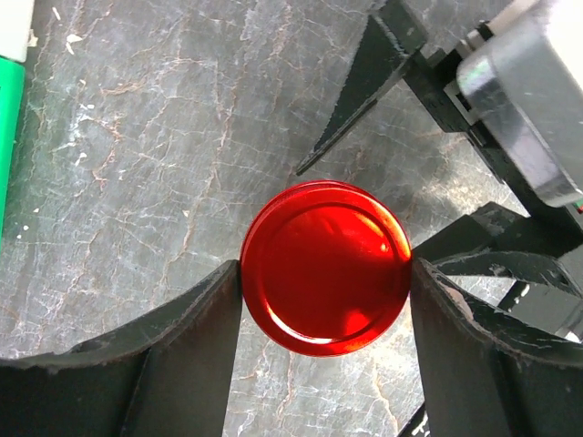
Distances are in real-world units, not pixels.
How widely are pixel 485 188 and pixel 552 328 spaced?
114mm

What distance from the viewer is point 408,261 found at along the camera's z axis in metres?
0.139

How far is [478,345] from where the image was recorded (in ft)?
0.252

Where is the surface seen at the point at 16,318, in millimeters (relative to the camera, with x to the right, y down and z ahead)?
(-181, 66, 278)

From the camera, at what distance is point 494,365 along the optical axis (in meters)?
0.070

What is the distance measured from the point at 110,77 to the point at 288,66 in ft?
0.369

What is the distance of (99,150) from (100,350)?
0.727 feet

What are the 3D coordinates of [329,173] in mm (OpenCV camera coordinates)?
(26, -30, 260)

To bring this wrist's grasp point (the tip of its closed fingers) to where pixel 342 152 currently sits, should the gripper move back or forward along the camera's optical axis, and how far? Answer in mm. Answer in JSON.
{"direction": "forward", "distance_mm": 110}

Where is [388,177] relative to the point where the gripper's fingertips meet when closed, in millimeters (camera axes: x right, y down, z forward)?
(52, -47, 110)

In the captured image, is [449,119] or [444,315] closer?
[444,315]

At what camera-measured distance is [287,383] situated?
10.83 inches

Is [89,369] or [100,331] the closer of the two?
[89,369]

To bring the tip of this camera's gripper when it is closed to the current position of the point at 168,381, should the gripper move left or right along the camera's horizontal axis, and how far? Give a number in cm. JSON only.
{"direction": "left", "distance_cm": 3.8}

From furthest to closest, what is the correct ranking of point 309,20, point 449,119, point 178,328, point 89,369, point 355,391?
1. point 355,391
2. point 309,20
3. point 449,119
4. point 178,328
5. point 89,369

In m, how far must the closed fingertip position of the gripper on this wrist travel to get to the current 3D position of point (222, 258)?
0.134

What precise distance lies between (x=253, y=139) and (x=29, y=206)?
0.151m

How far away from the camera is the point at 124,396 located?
0.064 metres

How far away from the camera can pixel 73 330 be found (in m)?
0.278

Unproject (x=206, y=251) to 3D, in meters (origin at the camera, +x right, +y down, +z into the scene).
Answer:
(-0.056, 0.022, 0.269)

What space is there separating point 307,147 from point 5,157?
174 mm

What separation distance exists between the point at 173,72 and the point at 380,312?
205mm

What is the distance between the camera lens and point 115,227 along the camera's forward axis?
0.885 feet

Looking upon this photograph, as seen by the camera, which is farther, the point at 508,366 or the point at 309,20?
the point at 309,20

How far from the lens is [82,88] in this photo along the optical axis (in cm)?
26.2

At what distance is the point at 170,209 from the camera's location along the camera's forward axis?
0.876ft

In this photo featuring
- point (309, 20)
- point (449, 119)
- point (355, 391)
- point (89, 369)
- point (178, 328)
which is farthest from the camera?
point (355, 391)
